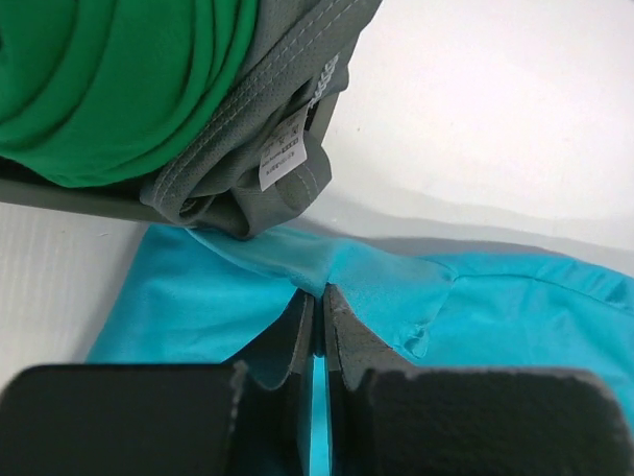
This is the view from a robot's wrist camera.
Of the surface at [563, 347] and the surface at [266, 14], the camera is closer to the surface at [266, 14].
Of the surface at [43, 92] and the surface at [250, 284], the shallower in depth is the surface at [43, 92].
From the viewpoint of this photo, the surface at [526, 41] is 32 cm away.
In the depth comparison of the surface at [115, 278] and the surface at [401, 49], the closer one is the surface at [115, 278].
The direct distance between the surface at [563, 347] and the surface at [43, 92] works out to 38 cm.
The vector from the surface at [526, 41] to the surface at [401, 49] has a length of 12 cm.
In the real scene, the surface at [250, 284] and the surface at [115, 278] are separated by 7 cm, point to point.
